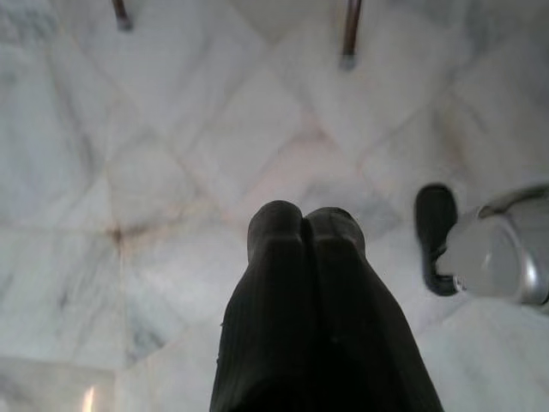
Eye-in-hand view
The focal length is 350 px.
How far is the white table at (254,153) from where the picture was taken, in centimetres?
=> There isn't a white table in this view.
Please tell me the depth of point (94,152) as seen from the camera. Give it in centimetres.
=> Around 75 centimeters
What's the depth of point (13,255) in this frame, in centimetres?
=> Around 80 centimeters
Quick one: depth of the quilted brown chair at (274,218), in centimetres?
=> I can't see the quilted brown chair here.
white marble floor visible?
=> Yes
